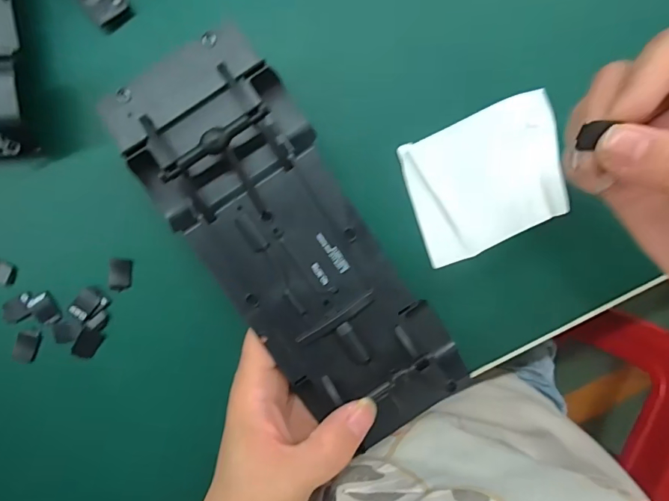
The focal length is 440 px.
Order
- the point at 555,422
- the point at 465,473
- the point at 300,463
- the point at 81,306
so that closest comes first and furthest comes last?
the point at 300,463 → the point at 465,473 → the point at 81,306 → the point at 555,422

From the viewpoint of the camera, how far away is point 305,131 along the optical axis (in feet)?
0.67

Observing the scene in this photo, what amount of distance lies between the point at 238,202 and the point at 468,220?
4.89 inches

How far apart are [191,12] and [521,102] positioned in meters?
0.18

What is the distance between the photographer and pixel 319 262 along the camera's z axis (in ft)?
0.64

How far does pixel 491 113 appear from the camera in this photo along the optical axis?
23.7cm

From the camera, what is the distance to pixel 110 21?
220 mm

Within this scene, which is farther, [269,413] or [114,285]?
[114,285]

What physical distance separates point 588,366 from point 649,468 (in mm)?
454

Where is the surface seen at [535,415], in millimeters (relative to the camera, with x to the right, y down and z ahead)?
(144, 118, 318)

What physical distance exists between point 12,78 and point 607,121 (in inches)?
9.41

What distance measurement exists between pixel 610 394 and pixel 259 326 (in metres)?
1.07

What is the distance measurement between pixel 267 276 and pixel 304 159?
0.175 ft

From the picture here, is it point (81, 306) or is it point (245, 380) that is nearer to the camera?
point (245, 380)

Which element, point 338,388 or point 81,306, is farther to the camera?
point 81,306

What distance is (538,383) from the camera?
42.5cm

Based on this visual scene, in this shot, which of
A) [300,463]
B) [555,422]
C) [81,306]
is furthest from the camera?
[555,422]

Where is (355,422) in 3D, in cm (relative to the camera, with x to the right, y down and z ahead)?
(0.9, 7.2, 18.6)

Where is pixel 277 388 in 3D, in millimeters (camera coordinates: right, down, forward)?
(-26, 63, 203)

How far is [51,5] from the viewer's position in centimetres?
21.4

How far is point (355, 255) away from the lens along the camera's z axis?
0.20 m

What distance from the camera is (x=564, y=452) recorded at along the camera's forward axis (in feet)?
0.95

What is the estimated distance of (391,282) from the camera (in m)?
0.20
